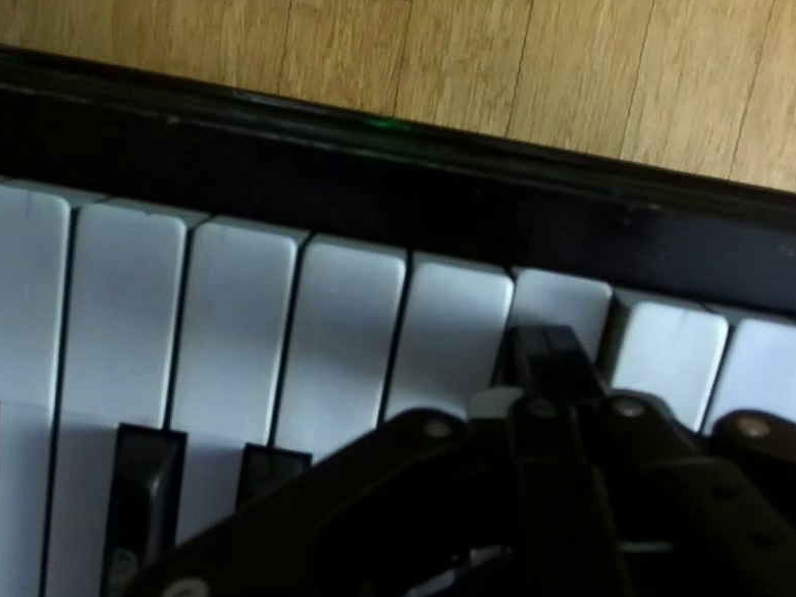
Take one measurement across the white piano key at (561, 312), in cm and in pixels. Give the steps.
Actual span ≈ 2.1 cm
Endpoints: (512, 301), (605, 322)
Apparent span = √((605 − 512)² + (322 − 301)²) = 95 px
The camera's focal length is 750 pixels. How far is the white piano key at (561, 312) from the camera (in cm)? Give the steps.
Depth = focal length × actual span ÷ apparent span = 750 × 2.1 ÷ 95 = 16.6 cm
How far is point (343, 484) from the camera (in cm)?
10.6
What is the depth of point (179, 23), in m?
0.840
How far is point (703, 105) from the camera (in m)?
0.868
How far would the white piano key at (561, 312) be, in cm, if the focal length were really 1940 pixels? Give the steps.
Depth = focal length × actual span ÷ apparent span = 1940 × 2.1 ÷ 95 = 42.9 cm
